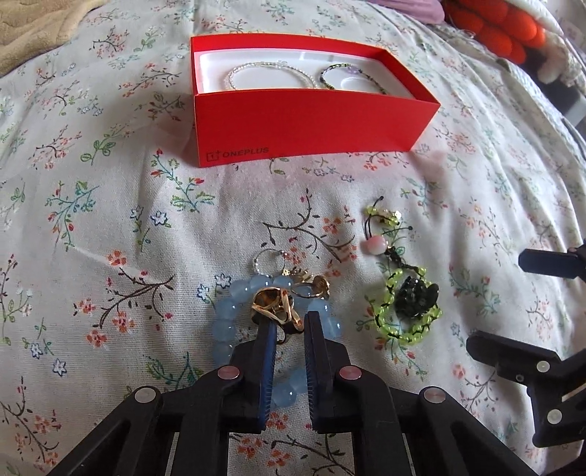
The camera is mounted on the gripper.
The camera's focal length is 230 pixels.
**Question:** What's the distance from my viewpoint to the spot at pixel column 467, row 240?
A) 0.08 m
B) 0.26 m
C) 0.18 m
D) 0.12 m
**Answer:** C) 0.18 m

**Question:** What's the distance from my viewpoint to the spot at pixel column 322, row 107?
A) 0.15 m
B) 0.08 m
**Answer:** A) 0.15 m

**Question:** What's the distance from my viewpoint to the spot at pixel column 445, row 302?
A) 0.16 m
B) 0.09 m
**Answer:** A) 0.16 m

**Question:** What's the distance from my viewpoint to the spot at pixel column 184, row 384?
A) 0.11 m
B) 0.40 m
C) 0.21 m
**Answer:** A) 0.11 m

